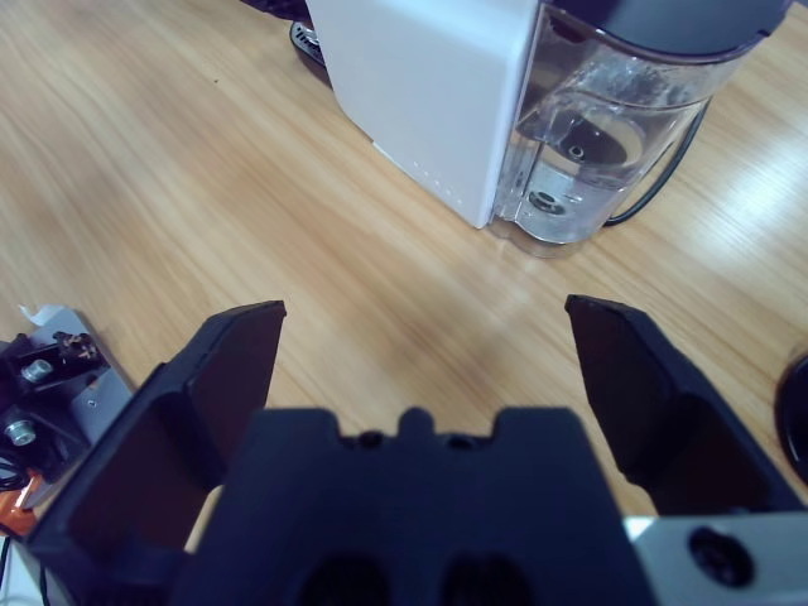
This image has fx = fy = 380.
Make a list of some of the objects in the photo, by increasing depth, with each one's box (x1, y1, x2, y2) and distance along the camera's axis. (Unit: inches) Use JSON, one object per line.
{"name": "black round object", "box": [557, 111, 629, 165], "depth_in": 7.0}
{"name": "white coffee machine", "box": [247, 0, 790, 255], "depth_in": 7.3}
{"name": "black round object", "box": [528, 192, 566, 216], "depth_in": 9.2}

